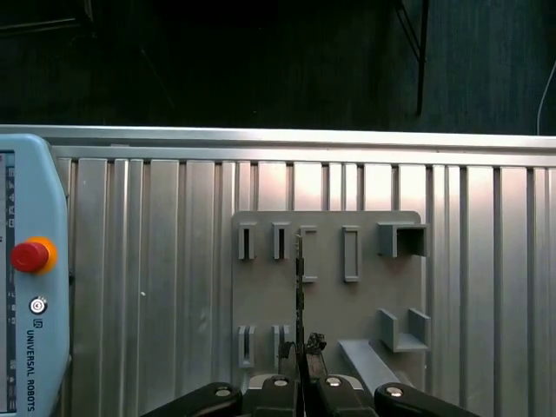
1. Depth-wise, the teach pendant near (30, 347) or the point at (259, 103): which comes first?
the teach pendant near (30, 347)
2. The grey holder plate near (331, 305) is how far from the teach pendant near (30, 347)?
306 millimetres
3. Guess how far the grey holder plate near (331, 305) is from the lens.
374 millimetres
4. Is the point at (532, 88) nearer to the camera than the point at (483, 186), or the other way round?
the point at (483, 186)
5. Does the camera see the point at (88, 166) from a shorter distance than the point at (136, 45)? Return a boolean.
true
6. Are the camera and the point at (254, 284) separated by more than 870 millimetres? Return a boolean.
false
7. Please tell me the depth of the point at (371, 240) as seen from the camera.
377 millimetres
